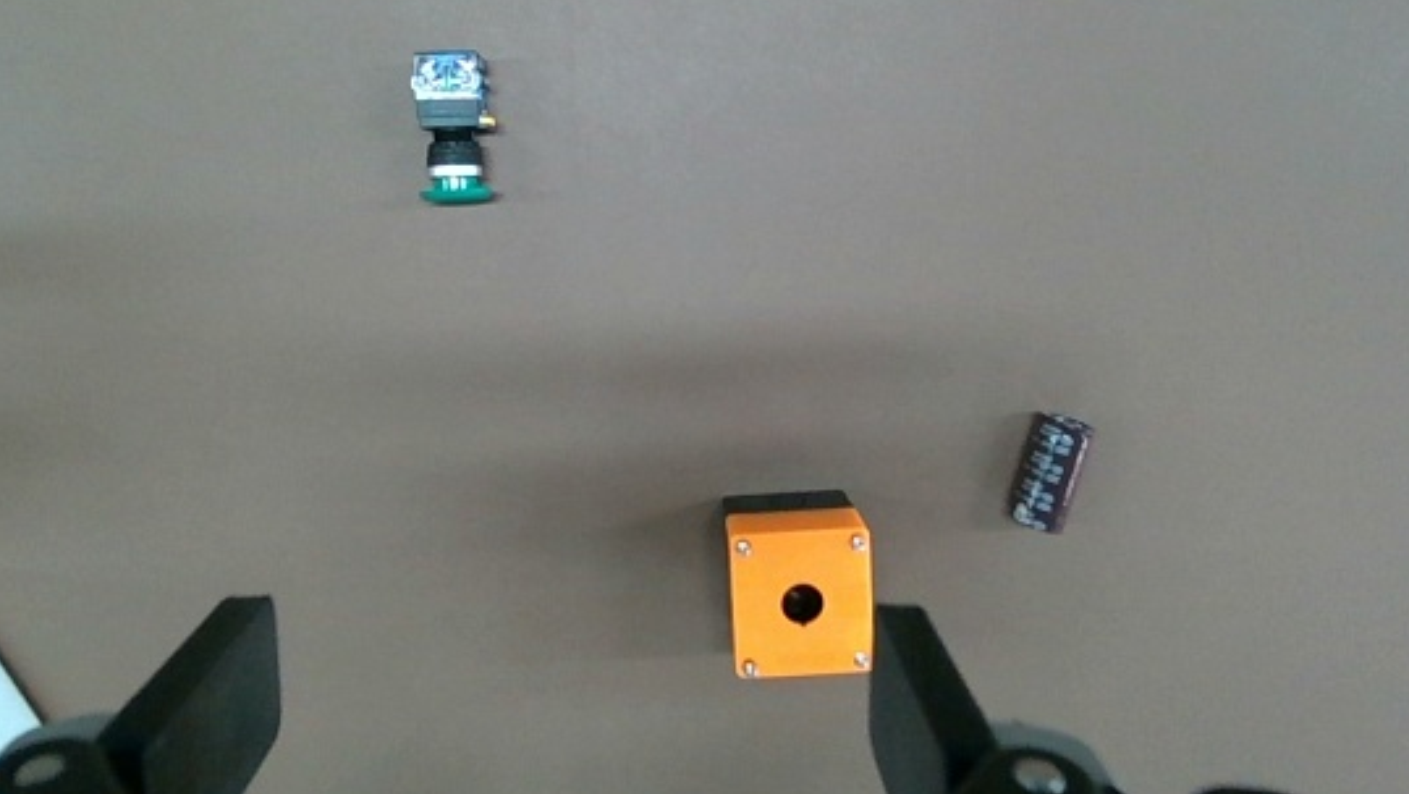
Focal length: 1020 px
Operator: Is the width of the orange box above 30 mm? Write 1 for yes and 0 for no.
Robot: 1
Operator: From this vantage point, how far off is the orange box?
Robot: 520 mm
